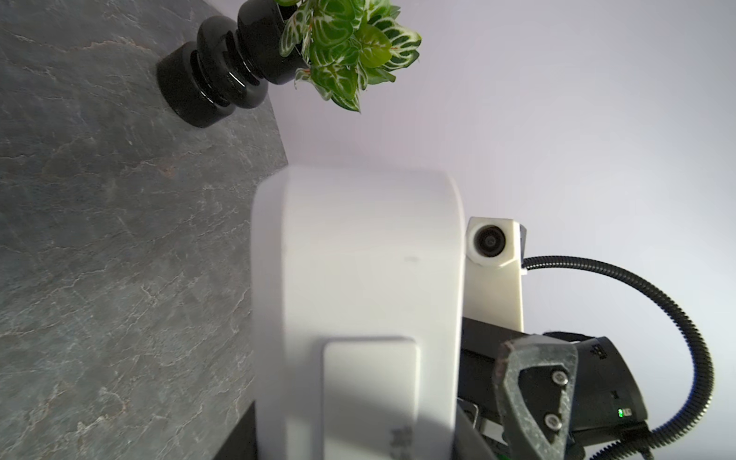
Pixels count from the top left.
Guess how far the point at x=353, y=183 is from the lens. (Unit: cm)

6.1

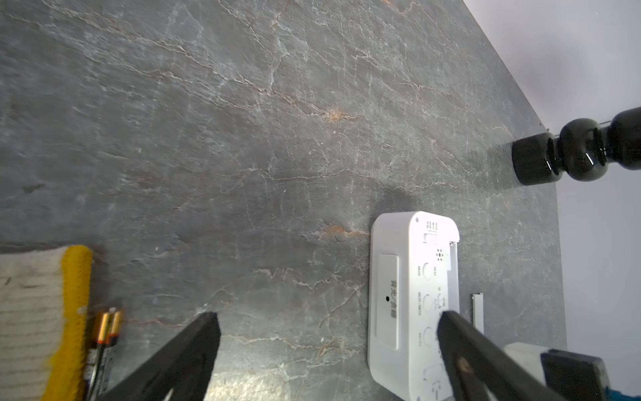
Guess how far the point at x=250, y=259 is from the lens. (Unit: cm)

15.5

